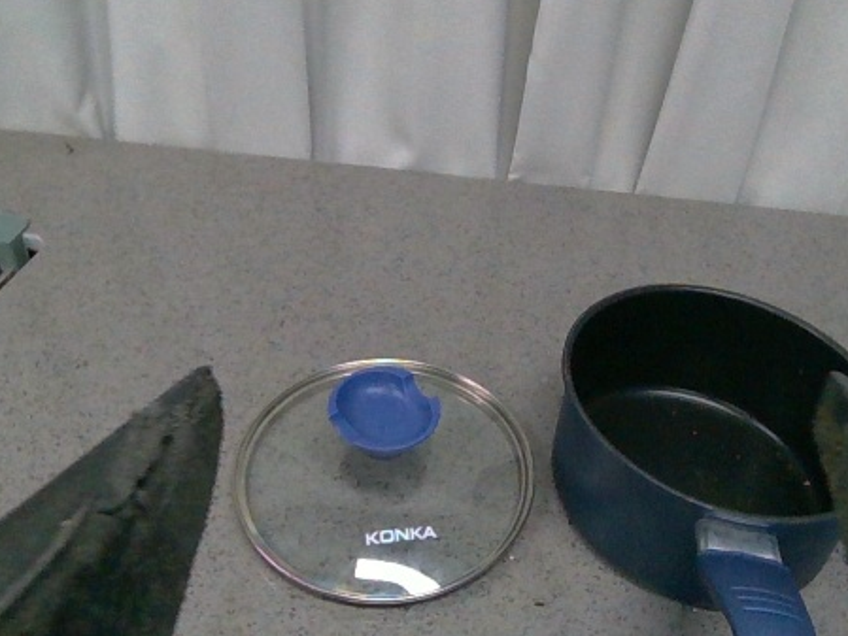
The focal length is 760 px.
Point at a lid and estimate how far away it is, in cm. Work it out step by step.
Position in the image: (382, 476)
Edges: (235, 482), (531, 482)
Span in pixels = 531 - 235 = 296 px
Actual span ≈ 16.5 cm
Distance = focal length * actual span / span in pixels = 760 * 16.5 / 296 = 42.4 cm
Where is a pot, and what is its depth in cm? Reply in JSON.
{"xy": [690, 476], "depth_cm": 43.8}
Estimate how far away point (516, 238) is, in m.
0.65
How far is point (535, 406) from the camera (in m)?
0.48
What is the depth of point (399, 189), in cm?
71.0
